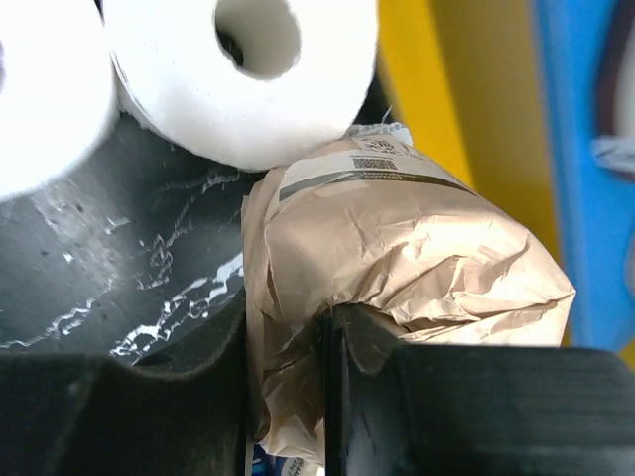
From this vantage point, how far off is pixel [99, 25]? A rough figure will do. I'd estimate 5 inches.
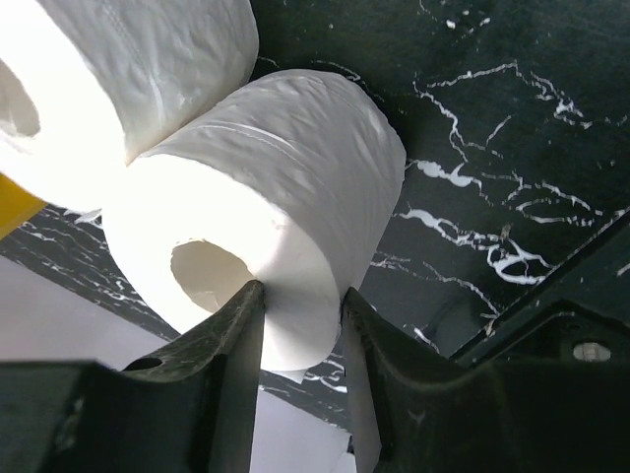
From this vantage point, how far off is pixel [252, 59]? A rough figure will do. I'd estimate 7 inches.
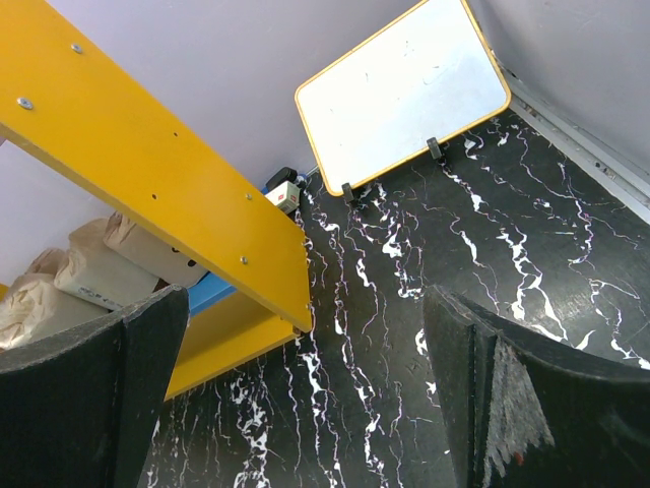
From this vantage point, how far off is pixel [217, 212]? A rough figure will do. I'd estimate 20 inches.
